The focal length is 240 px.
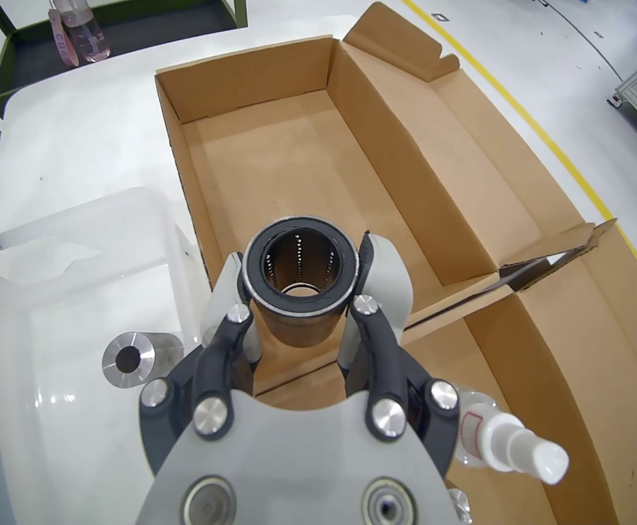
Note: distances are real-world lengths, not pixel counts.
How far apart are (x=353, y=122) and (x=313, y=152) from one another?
0.218ft

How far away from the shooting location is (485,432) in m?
0.103

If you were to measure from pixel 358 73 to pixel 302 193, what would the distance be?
0.150 m

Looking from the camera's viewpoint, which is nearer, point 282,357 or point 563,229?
point 282,357

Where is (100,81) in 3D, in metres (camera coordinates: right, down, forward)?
(-0.303, -0.252, 0.321)

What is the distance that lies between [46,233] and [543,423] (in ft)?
1.355

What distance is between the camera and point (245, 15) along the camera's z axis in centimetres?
59.9

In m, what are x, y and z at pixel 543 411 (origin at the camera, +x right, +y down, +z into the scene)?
(0.199, 0.133, 0.178)

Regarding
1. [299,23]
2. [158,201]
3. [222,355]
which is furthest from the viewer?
[299,23]

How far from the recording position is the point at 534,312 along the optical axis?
0.576ft

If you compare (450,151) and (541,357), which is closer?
(541,357)

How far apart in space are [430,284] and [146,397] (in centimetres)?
24.8

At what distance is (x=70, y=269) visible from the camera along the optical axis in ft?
0.633

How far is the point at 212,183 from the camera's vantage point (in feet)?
0.882

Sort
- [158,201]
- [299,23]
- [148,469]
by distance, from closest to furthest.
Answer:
[158,201]
[148,469]
[299,23]

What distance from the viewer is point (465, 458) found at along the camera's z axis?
0.114m

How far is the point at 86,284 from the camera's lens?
0.728 ft

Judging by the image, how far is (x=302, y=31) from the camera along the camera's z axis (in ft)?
1.242

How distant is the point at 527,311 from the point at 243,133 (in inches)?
13.46

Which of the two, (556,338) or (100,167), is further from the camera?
(100,167)

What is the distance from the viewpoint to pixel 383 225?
10.36 inches

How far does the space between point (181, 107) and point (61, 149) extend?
0.548 ft

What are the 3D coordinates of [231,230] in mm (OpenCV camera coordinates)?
(-82, -24, 252)
